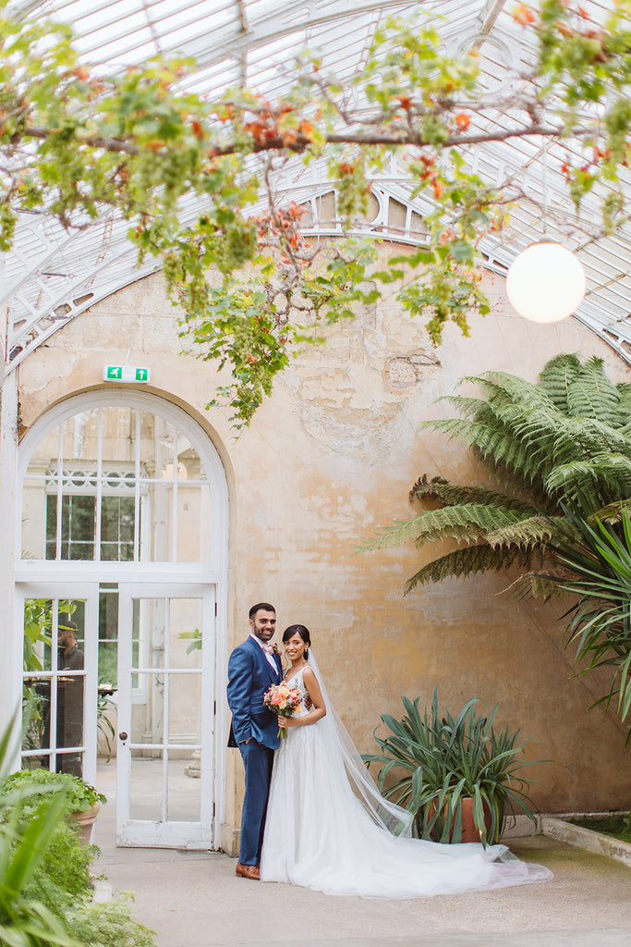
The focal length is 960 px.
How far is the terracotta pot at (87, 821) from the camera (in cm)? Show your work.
Edge pixels: (97, 803), (85, 844)
Physical span ≈ 26.5 cm
Span in pixels = √((97 - 85)² + (844 - 803)²) = 43 px
Distance = focal length × physical span / span in pixels = 960 × 26.5 / 43 = 591.6 cm
